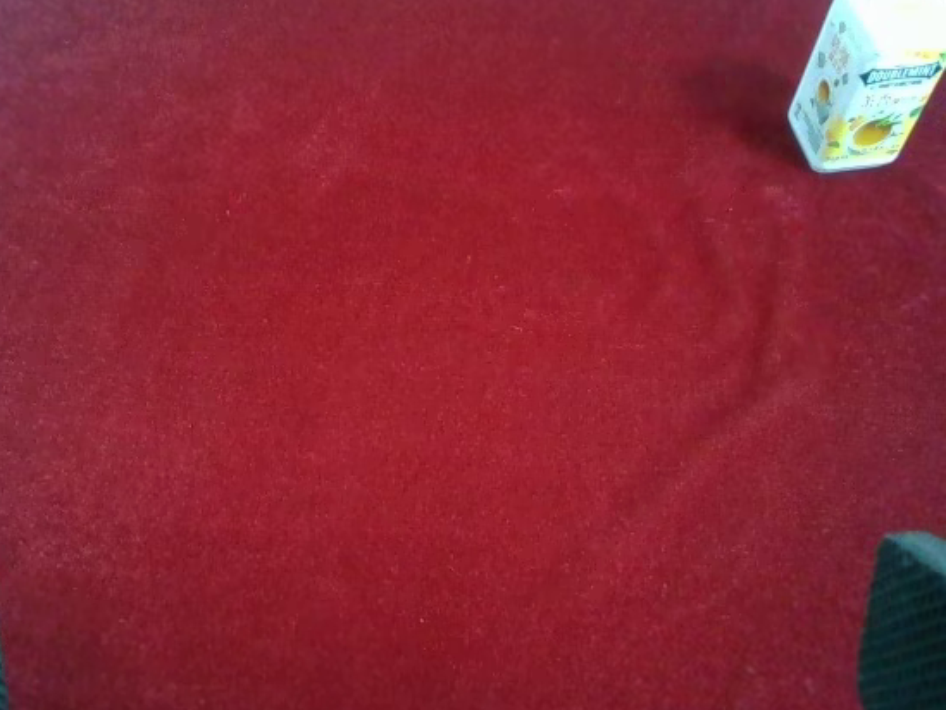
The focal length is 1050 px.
Checking: how far is the small carton at pixel (879,56) from my camera right now, in cm? -> It's roughly 43.4cm from the lens.
In the wrist cam, what up/down offset separates the end effector's pointing axis from the small carton at pixel (879,56), in cm? -> 2.2cm up relative to the gripper axis.
What left-right shift would put the TCP in line with the small carton at pixel (879,56), in cm? -> 19.7cm right, more or less.
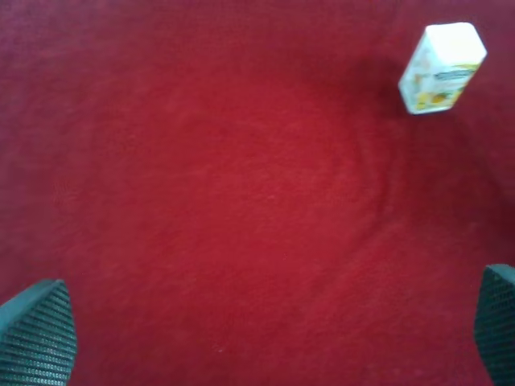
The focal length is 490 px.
Checking: how far is the small carton at pixel (447,56) from my camera right now, in cm? -> It's roughly 42.4cm from the lens.
In the wrist cam, what up/down offset separates the end effector's pointing axis from the small carton at pixel (447,56), in cm? -> 1.2cm up relative to the gripper axis.
What left-right shift would put the TCP in line with the small carton at pixel (447,56), in cm? -> 16.1cm right, more or less.
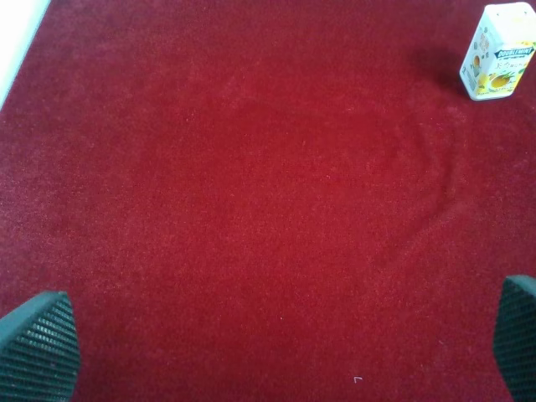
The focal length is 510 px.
Checking: how far is the small carton at pixel (503,43) from my camera right now, in cm? -> It's roughly 43.3cm from the lens.
In the wrist cam, what up/down offset separates the end effector's pointing axis from the small carton at pixel (503,43), in cm? -> 2.2cm up relative to the gripper axis.
What left-right shift would put the TCP in line with the small carton at pixel (503,43), in cm? -> 19.6cm right, more or less.
